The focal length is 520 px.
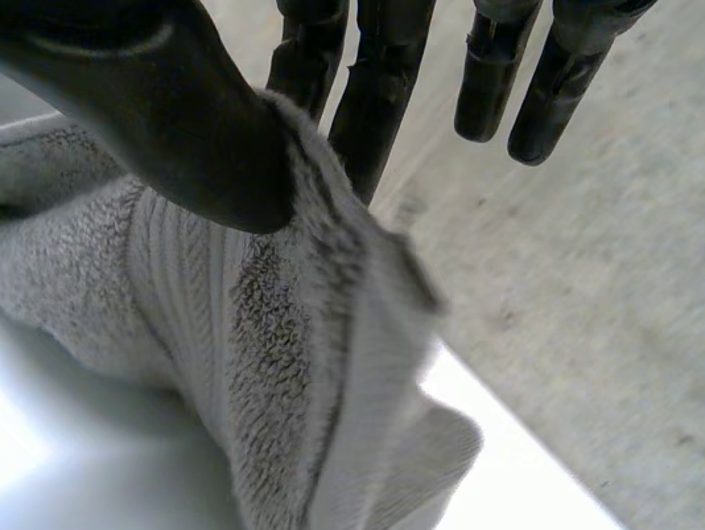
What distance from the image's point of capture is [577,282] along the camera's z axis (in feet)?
1.852

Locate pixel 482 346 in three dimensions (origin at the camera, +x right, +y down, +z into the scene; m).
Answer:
(0.149, 0.095, 0.606)

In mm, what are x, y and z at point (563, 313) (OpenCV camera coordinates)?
(226, 53, 569)

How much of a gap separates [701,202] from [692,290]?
0.085 m

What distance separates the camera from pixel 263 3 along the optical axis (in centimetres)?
77.4

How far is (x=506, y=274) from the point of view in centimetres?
59.8

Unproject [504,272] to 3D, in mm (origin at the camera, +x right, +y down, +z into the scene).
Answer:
(172, 9, 599)

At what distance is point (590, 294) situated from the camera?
558 millimetres

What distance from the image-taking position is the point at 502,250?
60.1 centimetres

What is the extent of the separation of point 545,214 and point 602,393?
7.76 inches

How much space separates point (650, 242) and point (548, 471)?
25.1 centimetres

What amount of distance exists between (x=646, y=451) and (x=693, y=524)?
7.4cm

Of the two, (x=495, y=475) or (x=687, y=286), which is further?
(x=687, y=286)

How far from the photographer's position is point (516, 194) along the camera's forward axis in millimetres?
597

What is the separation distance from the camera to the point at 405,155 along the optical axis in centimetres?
66.0

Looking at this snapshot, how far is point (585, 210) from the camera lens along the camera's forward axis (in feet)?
1.852

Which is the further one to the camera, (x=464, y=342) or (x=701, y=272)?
(x=464, y=342)

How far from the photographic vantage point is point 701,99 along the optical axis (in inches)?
20.56

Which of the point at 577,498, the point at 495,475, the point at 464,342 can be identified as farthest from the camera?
the point at 464,342

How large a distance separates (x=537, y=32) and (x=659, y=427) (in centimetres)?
44.0

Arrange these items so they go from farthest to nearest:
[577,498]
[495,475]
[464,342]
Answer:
1. [464,342]
2. [577,498]
3. [495,475]

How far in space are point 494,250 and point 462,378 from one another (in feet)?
0.494
